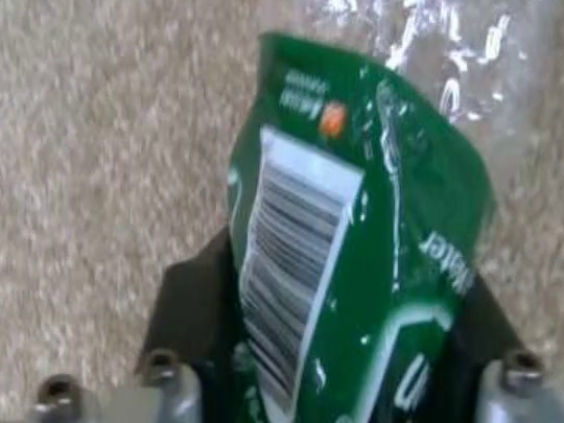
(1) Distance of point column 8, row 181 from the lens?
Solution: About 151 millimeters from the camera.
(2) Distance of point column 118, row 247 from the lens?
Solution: About 152 millimeters from the camera.
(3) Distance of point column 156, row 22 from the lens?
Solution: About 138 millimeters from the camera.
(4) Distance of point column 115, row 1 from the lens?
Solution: About 144 millimeters from the camera.
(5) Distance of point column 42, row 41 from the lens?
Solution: About 152 millimeters from the camera.
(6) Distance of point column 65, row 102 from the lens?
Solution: About 146 millimeters from the camera.
